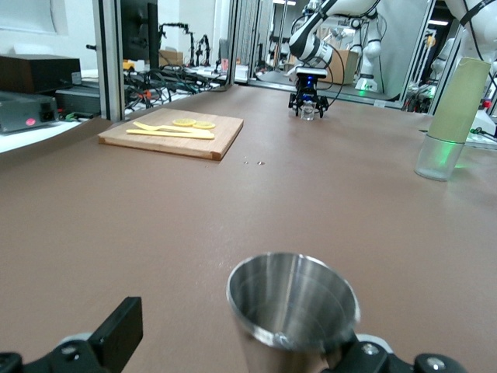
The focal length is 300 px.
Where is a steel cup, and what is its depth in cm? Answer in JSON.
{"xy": [293, 307], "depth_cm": 15.3}
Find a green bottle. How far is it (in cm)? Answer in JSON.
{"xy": [454, 109], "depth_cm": 57.4}
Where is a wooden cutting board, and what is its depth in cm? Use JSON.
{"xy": [186, 146], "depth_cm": 56.8}
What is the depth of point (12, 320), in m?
0.22
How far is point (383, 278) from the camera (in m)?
0.31
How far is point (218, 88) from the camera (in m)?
1.51
